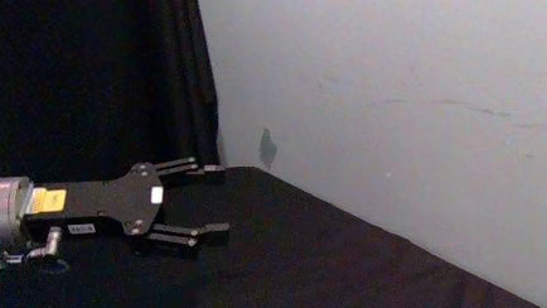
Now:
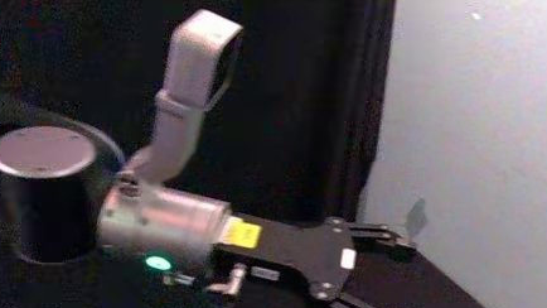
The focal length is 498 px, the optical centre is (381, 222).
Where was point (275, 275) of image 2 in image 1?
[91, 228]
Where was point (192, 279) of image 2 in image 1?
[21, 256]
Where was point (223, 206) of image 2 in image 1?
[19, 181]
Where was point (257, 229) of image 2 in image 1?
[63, 192]
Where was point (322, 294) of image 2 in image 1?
[135, 230]
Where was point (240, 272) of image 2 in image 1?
[55, 233]
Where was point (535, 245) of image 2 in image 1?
[359, 140]
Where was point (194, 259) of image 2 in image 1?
[3, 235]
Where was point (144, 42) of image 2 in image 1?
out of view
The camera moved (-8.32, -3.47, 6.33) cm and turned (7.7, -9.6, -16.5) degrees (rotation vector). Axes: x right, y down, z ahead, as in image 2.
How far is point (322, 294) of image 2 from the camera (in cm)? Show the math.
Match in image 1: (135, 230)
Lens distortion: small
With the camera's turn undone = (135, 230) rotated by (-7.7, 9.6, 16.5) degrees = (228, 239)
Disparity in x = 228 - 322 = -94 px
Pixels from centre = 228 - 381 = -153 px
Depth = (focal length * move right - pixels from centre * move ahead) / disparity = (498 * (-8.32) - (-153) * 6.33) / (-94) = (-4143.36 - (-968.49)) / (-94) = -3174.87 / (-94) = 33.8 cm
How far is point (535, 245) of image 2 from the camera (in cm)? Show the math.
Match in image 1: (359, 140)
Lens distortion: small
With the camera's turn undone = (359, 140) rotated by (-7.7, 9.6, 16.5) degrees = (456, 216)
Disparity in x = 456 - 535 = -79 px
Pixels from centre = 456 - 381 = 75 px
Depth = (focal length * move right - pixels from centre * move ahead) / disparity = (498 * (-8.32) - 75 * 6.33) / (-79) = (-4143.36 - 474.75) / (-79) = -4618.11 / (-79) = 58.5 cm
